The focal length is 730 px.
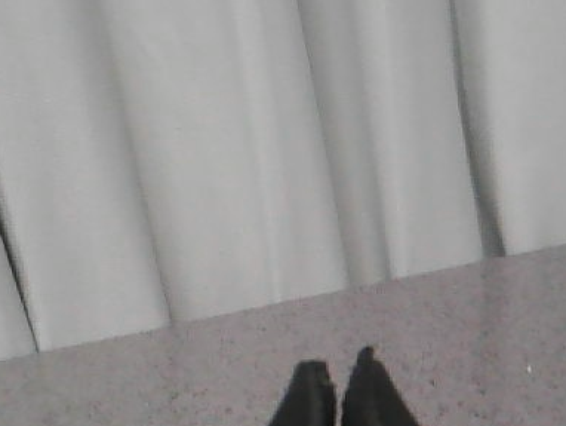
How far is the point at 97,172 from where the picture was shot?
0.58 m

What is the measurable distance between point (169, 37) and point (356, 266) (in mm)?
254

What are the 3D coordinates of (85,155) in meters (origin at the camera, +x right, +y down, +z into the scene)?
(-0.151, -0.044, 0.575)

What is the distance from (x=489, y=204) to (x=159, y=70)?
323mm

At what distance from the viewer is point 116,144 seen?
58.7 centimetres

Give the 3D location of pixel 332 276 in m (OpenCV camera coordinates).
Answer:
(0.044, 0.056, 0.641)

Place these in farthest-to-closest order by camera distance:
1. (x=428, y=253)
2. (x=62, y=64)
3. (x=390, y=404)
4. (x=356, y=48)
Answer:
(x=428, y=253) → (x=356, y=48) → (x=62, y=64) → (x=390, y=404)

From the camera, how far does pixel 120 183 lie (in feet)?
1.94

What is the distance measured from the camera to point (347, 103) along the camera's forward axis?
0.62 metres

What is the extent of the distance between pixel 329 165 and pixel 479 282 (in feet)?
0.54

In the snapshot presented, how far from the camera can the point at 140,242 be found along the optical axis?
60.7 centimetres

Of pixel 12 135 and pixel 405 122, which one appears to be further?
pixel 405 122

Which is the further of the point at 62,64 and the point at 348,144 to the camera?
the point at 348,144

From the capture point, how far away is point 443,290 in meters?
0.61

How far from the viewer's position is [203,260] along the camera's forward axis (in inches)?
25.20

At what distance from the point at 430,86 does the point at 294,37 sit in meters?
0.13

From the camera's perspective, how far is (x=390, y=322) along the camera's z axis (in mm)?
565

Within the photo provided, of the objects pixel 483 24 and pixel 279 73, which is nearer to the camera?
pixel 279 73

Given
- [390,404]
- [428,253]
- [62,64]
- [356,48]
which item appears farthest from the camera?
[428,253]

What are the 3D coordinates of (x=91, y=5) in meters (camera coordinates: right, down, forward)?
(-0.145, -0.158, 0.571)

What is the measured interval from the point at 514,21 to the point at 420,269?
9.14 inches

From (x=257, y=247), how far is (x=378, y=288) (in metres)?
0.11

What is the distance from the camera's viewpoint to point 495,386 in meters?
0.46
